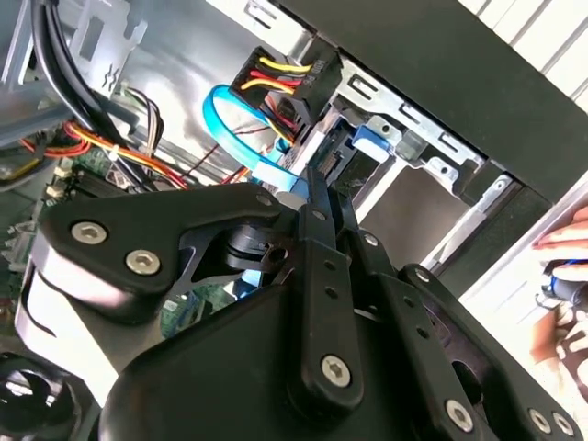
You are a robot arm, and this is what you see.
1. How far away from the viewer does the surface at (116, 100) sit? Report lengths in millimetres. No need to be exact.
296
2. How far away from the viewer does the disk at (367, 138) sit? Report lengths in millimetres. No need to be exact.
159
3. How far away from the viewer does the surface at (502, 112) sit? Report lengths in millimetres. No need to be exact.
145
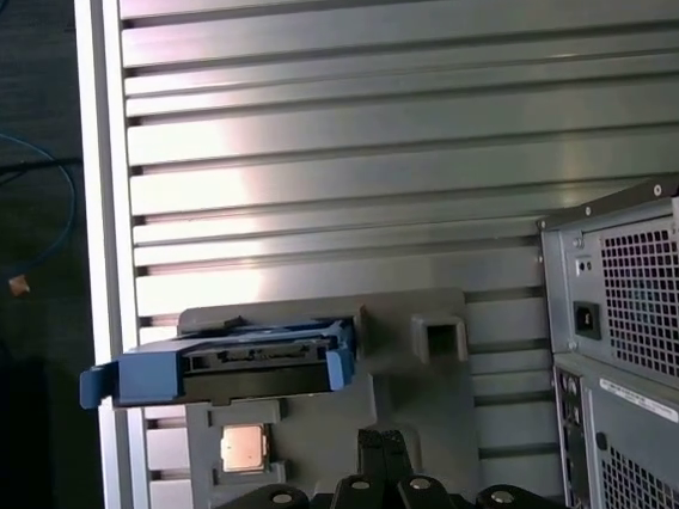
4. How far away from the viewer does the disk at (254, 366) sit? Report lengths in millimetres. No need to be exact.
210
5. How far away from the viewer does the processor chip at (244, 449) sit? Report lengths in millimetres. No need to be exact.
345
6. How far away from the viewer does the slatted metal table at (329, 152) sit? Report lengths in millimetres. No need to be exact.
369
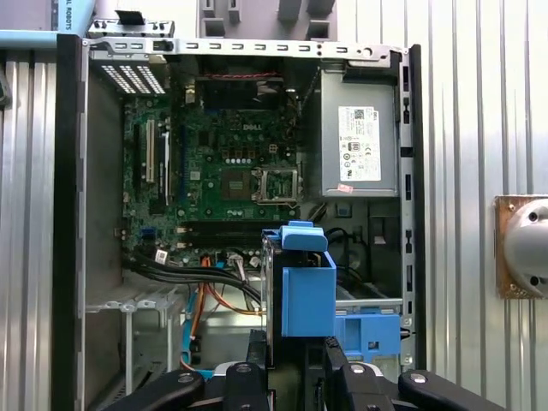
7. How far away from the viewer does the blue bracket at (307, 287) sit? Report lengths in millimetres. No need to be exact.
128
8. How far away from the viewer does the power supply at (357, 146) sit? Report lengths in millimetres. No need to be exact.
350
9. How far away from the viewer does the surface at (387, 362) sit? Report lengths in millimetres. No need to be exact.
339
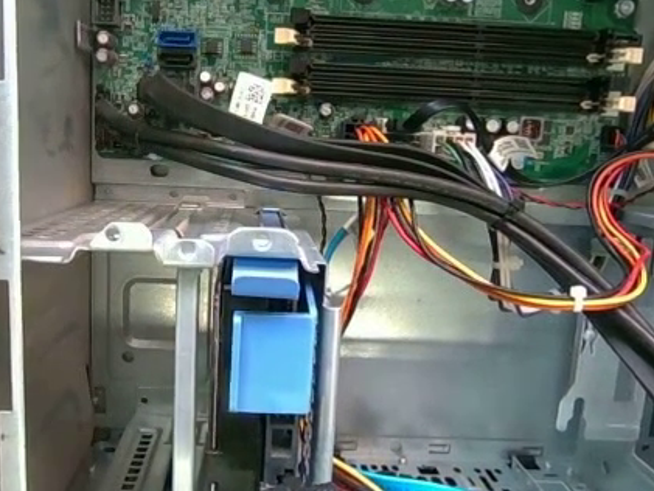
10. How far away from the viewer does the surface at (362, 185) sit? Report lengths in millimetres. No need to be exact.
224
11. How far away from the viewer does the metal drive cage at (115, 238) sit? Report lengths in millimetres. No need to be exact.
145
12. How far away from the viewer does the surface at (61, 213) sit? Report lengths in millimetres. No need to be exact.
230
